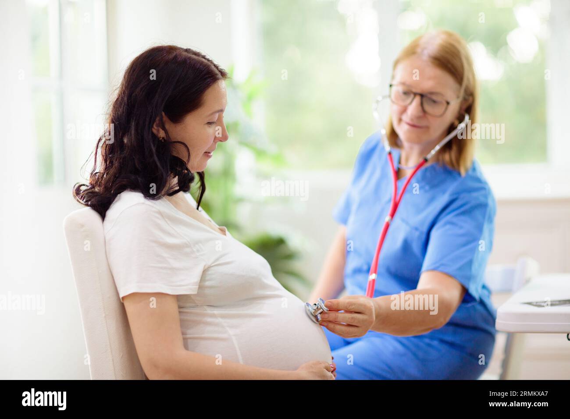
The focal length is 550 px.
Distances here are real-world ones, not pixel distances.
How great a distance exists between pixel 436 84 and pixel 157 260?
90cm

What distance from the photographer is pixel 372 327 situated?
1.24m

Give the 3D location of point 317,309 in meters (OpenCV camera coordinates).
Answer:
(0.07, 0.20, 1.11)

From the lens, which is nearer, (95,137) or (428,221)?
(428,221)

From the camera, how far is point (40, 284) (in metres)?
1.75

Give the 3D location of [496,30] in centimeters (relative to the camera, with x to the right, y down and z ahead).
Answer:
(112, -94, 288)

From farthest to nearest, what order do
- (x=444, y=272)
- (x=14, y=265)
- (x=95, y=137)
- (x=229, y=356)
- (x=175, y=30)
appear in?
(x=175, y=30) > (x=95, y=137) > (x=14, y=265) > (x=444, y=272) > (x=229, y=356)

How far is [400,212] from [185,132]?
2.24 ft

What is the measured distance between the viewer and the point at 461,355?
1.42 metres

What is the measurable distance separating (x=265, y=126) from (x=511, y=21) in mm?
1447

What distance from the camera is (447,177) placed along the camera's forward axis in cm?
146

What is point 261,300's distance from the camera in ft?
3.54

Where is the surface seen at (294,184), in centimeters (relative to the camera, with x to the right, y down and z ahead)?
(6, -14, 312)

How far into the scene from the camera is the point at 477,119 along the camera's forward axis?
1.55 meters

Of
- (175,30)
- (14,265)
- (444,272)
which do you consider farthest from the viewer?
(175,30)

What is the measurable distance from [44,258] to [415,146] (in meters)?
1.22

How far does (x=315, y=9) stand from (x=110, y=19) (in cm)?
137

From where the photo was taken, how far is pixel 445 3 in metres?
2.93

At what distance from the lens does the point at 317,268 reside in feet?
9.98

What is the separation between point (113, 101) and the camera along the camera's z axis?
1067 millimetres

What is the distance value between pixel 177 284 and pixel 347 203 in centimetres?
88

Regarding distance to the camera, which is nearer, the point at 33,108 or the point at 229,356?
the point at 229,356
